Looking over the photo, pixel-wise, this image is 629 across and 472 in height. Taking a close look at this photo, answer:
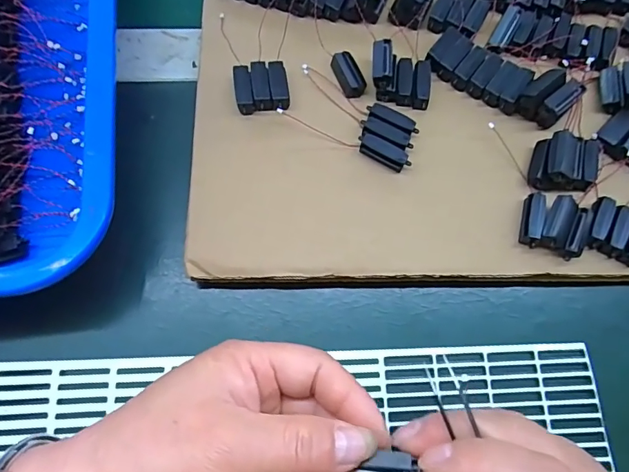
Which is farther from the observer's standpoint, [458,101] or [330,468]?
[458,101]

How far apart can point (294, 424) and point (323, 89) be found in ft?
0.630

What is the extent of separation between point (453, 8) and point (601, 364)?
227mm

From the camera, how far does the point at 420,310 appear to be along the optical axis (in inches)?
9.97

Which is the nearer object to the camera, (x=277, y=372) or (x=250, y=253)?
(x=277, y=372)

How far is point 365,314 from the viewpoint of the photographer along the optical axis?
25.2 centimetres

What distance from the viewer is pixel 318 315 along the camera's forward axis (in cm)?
24.8

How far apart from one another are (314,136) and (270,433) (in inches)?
6.45

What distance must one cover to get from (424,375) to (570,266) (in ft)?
0.326

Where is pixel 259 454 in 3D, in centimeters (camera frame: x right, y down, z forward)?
(-1.9, 7.6, 15.9)

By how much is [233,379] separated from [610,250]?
207mm

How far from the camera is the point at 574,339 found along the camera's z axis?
0.831 ft

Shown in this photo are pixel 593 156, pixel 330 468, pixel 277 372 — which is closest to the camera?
pixel 330 468

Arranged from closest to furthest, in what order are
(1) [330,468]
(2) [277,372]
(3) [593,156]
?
(1) [330,468], (2) [277,372], (3) [593,156]

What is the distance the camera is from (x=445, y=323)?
0.826ft

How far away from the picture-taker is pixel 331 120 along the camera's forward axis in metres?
0.267

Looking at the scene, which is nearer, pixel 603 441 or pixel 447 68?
pixel 603 441

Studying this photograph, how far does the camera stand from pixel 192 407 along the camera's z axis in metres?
0.168

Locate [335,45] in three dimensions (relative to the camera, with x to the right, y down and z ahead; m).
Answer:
(0.013, -0.117, 0.279)

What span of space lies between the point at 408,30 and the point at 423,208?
118mm

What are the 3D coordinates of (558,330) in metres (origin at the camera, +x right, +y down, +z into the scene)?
(0.137, 0.053, 0.255)

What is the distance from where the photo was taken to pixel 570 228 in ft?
0.794

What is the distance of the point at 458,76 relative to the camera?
0.895 ft
